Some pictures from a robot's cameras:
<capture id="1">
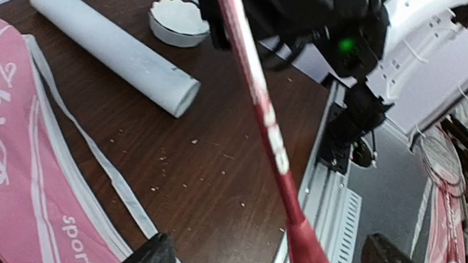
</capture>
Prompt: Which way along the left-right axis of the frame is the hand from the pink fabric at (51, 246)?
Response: Right

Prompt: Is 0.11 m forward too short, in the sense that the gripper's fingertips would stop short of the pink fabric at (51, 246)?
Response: Nope

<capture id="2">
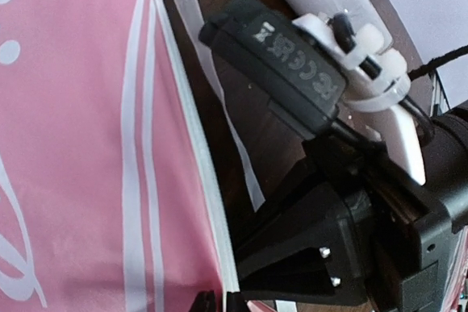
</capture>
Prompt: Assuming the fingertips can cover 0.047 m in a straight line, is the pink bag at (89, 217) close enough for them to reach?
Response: Nope

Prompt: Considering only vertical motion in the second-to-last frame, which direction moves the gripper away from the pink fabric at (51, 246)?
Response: Up

